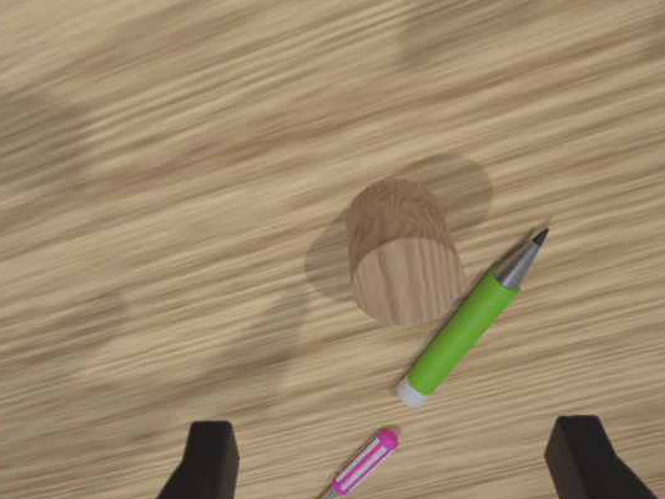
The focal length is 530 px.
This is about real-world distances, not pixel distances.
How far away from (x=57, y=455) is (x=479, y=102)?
353 millimetres

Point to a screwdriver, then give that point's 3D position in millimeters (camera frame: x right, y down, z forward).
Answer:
(356,470), at (16, 149, 363)

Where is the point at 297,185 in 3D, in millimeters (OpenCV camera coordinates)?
(-16, -30, 246)

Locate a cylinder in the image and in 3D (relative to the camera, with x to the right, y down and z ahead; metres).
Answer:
[401, 253], at (0.027, 0.001, 0.210)

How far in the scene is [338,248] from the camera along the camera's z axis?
0.27m

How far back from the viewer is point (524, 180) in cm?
24.8

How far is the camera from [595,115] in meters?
0.23

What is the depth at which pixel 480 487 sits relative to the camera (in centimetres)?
40.3

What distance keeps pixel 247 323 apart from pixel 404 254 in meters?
0.12

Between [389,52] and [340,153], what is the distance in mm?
49

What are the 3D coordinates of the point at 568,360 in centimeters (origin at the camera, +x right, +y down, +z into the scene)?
(14.2, 6.6, 32.3)

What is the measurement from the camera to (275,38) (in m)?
0.21

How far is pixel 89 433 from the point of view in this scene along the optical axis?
0.35 meters

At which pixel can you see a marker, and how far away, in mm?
(468, 323), 280 mm

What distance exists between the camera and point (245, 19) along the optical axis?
0.20 metres

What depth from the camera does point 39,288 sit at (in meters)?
0.28
